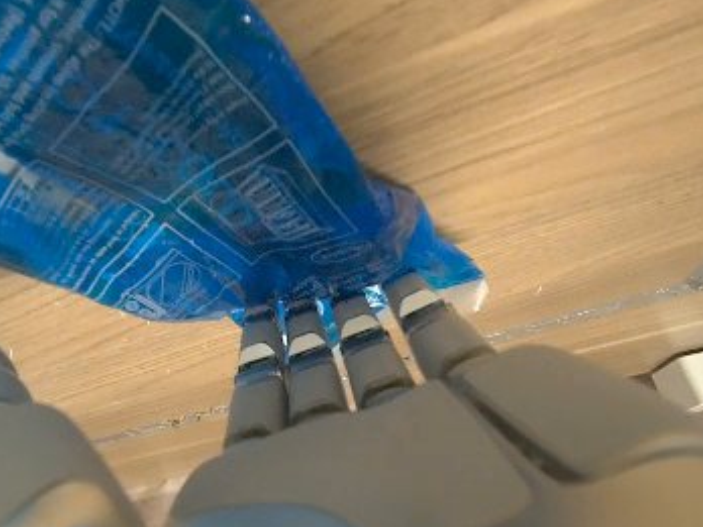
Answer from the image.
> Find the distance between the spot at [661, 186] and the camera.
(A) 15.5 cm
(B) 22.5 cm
(A) 15.5 cm
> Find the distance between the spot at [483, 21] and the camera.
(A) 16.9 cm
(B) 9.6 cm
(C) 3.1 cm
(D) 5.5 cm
(B) 9.6 cm
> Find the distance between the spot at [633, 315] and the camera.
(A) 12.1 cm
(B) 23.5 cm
(B) 23.5 cm
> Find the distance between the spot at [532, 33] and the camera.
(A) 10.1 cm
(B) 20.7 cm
(A) 10.1 cm
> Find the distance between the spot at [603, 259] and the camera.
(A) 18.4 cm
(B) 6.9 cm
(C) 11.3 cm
(A) 18.4 cm
